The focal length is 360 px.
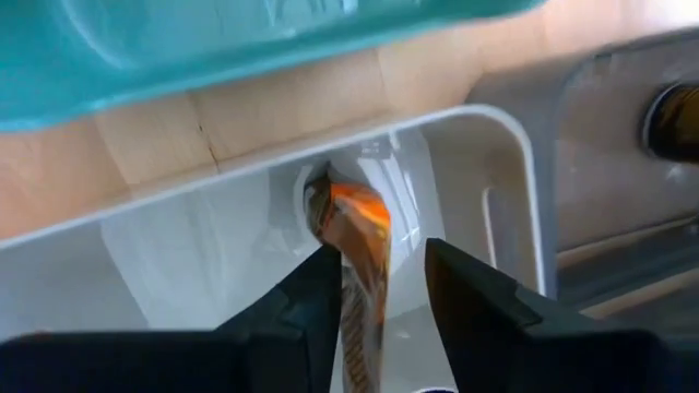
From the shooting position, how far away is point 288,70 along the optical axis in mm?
175

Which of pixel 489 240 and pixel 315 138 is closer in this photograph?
pixel 489 240

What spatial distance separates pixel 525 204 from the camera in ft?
0.415

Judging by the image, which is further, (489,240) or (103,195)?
(103,195)

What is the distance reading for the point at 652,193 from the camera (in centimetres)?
22.9

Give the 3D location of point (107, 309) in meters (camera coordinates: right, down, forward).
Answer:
(-0.131, 0.062, 0.192)

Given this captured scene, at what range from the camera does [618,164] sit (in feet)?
0.720

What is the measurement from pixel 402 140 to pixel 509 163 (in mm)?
73

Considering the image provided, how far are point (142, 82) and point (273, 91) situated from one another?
5.8cm

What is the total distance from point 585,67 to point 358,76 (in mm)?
130

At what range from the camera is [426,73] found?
0.186m

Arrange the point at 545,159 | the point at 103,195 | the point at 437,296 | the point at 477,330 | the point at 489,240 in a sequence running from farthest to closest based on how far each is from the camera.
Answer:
the point at 103,195 > the point at 489,240 > the point at 545,159 > the point at 437,296 > the point at 477,330

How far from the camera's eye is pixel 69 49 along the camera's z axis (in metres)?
0.147

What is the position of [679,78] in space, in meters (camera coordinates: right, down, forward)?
(0.197, -0.070, 0.208)

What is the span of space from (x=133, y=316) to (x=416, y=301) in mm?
164

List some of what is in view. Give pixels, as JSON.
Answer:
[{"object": "crinkly brown-orange sachet", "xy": [355, 257]}]

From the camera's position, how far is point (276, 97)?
0.178 meters

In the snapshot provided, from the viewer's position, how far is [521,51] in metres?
0.191
